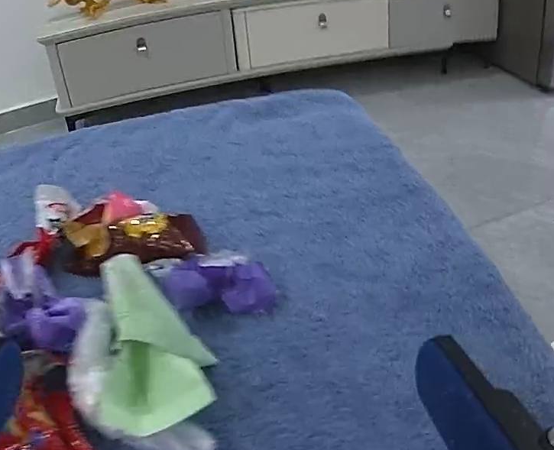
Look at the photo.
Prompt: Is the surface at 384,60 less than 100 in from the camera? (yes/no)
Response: Yes

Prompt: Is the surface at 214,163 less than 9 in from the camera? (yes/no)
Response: No

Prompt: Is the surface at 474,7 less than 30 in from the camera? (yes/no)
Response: No

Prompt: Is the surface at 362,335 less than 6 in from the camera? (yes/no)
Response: No

